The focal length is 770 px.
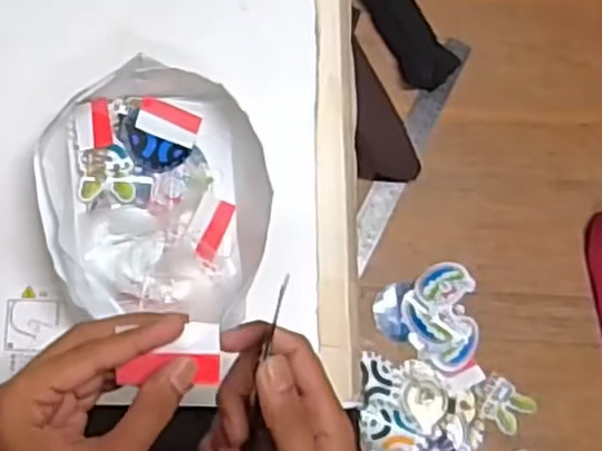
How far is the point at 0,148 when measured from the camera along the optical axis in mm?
547

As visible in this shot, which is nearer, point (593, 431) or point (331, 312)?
point (331, 312)

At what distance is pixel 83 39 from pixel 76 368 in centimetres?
30.9

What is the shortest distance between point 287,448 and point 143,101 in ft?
0.952

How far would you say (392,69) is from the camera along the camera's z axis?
0.803 m

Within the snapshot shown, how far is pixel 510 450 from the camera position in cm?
75.5

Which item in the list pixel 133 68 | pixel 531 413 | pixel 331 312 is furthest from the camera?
pixel 531 413

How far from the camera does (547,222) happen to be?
31.70 inches

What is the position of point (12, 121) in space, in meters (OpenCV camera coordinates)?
(-0.217, -0.079, 0.550)

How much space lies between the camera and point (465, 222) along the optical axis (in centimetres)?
78.4

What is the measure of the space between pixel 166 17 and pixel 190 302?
22.4 cm

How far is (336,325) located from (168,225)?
0.465 feet

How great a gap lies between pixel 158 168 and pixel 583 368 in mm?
466

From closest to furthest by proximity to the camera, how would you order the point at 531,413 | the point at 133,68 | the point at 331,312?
the point at 133,68, the point at 331,312, the point at 531,413

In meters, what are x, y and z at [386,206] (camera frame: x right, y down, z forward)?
(0.079, -0.019, 0.775)

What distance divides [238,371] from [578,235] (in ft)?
1.600

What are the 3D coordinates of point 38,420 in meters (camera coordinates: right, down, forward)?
(-0.122, 0.091, 0.345)

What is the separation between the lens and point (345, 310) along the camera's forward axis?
22.81 inches

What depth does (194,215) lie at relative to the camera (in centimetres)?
55.3

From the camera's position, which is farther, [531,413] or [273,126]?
[531,413]

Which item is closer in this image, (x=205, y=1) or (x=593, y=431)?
(x=205, y=1)

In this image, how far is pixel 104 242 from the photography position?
0.532 meters

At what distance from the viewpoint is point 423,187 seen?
2.558ft
